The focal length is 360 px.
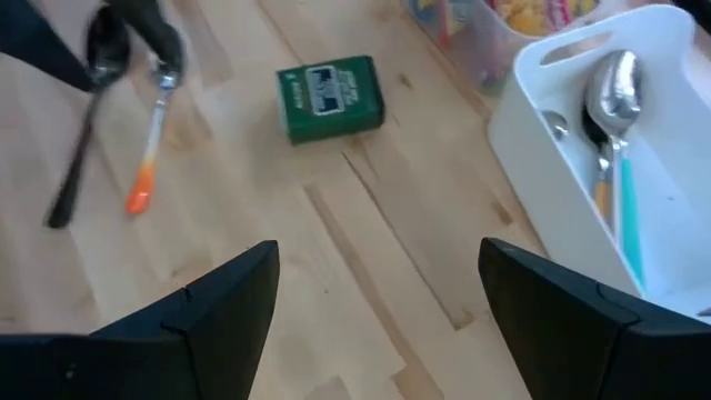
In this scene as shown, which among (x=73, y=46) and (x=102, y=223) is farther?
(x=73, y=46)

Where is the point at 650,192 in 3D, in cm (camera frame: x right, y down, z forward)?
(23.6, -0.5, 28.4)

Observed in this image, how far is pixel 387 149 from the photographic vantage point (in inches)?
12.04

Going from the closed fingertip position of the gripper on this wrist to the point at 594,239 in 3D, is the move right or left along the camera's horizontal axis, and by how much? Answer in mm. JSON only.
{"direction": "right", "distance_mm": 132}

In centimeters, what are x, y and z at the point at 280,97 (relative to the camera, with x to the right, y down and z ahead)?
(-5.8, -8.0, 28.6)

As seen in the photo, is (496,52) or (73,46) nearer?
(496,52)

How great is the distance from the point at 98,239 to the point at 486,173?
316 millimetres

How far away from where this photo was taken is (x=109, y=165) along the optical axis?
0.30 m

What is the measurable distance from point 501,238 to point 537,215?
0.103 feet

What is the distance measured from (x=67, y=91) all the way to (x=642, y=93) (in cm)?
49.3

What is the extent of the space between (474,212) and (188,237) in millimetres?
228

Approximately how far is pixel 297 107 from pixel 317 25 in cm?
11.4

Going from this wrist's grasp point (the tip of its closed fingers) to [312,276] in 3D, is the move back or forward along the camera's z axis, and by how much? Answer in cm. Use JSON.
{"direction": "forward", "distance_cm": 16.5}

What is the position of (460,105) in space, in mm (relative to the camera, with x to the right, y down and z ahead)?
(94, -82, 318)

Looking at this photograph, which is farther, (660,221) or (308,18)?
(308,18)

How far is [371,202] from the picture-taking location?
0.956 ft

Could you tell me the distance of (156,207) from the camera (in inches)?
11.49

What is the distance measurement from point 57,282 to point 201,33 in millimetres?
247

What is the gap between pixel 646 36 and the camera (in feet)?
0.87

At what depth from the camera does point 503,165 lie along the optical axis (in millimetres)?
295

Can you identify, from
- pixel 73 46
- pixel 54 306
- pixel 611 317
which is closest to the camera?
pixel 611 317

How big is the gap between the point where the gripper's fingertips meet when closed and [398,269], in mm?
171

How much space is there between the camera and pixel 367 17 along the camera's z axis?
34.8 cm

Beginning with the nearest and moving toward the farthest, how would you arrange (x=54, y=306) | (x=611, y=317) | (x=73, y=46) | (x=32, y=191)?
(x=611, y=317) < (x=54, y=306) < (x=32, y=191) < (x=73, y=46)

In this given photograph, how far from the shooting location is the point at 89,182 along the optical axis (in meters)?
0.30

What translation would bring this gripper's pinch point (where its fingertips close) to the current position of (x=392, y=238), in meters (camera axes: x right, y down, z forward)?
(0.020, 0.012, 0.173)

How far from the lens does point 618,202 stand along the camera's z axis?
26.6 centimetres
